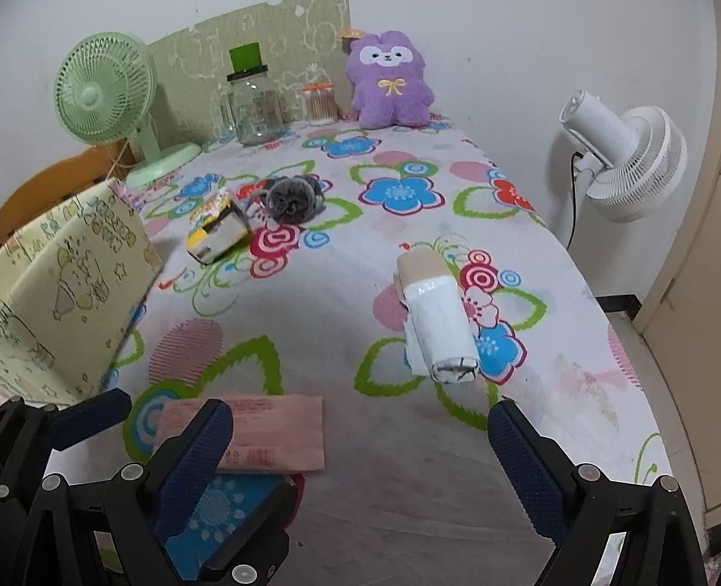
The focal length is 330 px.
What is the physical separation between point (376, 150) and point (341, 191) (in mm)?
128

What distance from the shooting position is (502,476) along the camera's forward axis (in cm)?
11.7

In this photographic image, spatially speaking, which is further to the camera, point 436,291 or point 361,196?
point 361,196

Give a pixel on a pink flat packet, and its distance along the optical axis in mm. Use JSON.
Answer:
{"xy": [266, 431], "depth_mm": 136}

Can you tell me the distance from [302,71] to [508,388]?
2.166 feet

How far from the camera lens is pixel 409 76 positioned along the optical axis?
45.4cm

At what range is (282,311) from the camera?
0.670ft

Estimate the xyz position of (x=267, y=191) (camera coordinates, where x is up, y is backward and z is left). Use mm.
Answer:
(95, -282, 85)

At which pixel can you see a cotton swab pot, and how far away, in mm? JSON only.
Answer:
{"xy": [319, 103], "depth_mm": 518}

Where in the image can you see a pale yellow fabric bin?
[60,294]

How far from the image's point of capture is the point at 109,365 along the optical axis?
0.589 feet

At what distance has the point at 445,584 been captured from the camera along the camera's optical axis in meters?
0.09

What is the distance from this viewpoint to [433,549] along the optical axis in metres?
0.10

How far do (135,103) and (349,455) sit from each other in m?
0.59

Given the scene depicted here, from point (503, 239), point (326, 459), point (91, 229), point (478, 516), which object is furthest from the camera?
point (503, 239)

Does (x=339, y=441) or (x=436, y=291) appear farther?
(x=436, y=291)

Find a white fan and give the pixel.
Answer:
[626, 161]

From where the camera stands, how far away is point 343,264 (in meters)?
0.23

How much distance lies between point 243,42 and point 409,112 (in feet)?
1.24

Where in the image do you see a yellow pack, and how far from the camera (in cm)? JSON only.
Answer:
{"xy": [217, 229], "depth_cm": 24.2}

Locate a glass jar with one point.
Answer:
(256,105)

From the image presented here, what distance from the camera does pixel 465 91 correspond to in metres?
0.56

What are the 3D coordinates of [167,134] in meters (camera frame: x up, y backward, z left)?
(0.375, -0.597, 0.446)
